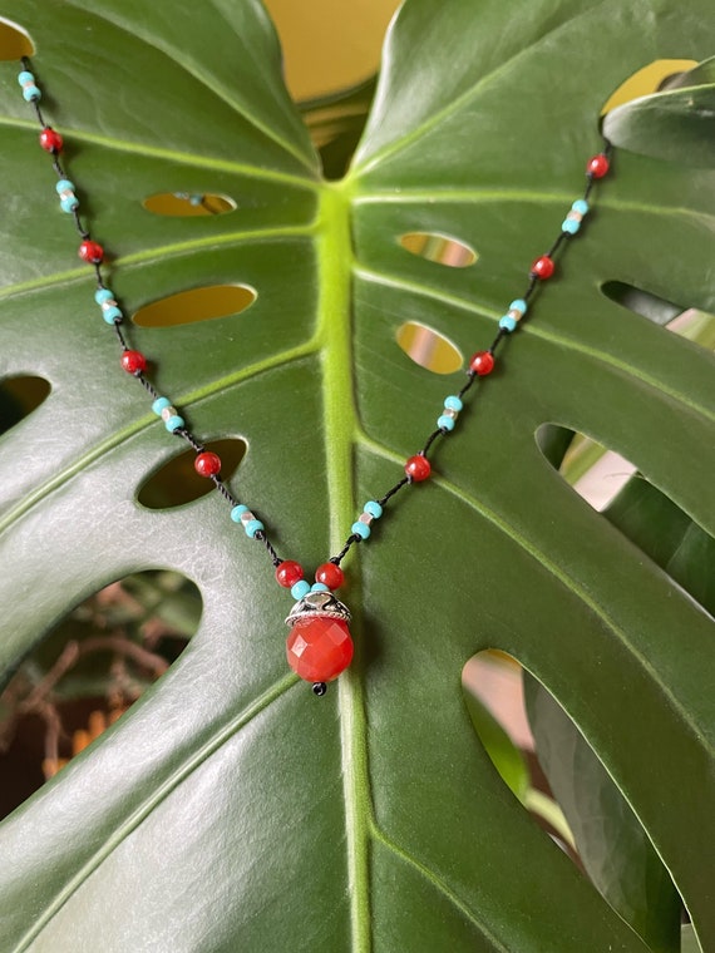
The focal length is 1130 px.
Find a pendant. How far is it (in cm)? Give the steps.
Pixel: (319, 638)
Edge pixels: (319, 592), (319, 694)
Apparent size = 694 - 592 = 102 px
Actual size ≈ 1.8 cm
Depth = focal length · actual size / apparent size = 1130 · 1.8 / 102 = 19.9 cm
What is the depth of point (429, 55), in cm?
27.4
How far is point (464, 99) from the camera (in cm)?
27.6
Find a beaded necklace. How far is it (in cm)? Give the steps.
Pixel: (319, 598)
Edge pixels: (28, 62), (349, 663)
Apparent size = √((349 - 28)² + (663 - 62)²) = 681 px
Actual size ≈ 13.2 cm
Depth = focal length · actual size / apparent size = 1130 · 13.2 / 681 = 21.9 cm
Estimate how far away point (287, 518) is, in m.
0.225
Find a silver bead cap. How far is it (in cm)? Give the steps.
Pixel: (317, 608)
Edge pixels: (290, 611), (346, 606)
Apparent size = √((346 - 290)² + (611 - 606)²) = 56 px
Actual size ≈ 1.0 cm
Depth = focal length · actual size / apparent size = 1130 · 1.0 / 56 = 20.2 cm
